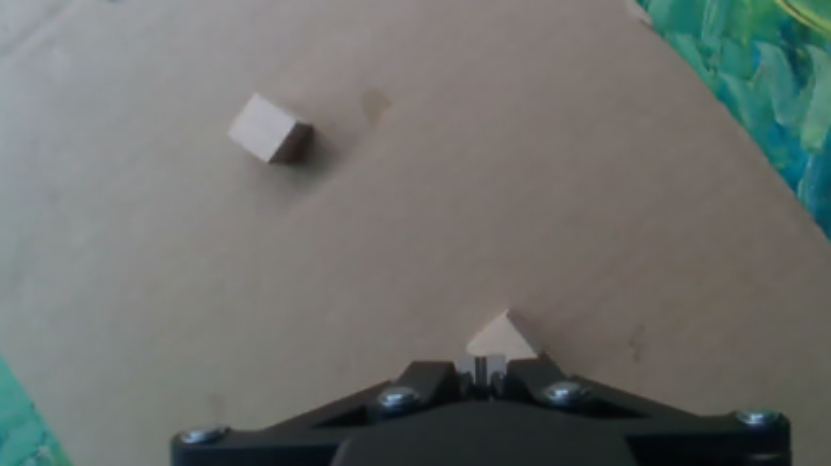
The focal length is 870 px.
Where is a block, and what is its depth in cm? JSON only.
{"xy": [269, 132], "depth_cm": 32.9}
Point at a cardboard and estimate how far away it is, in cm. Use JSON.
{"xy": [201, 285], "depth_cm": 34.9}
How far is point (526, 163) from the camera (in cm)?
33.8
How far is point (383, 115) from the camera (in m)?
0.344
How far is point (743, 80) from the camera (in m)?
0.336
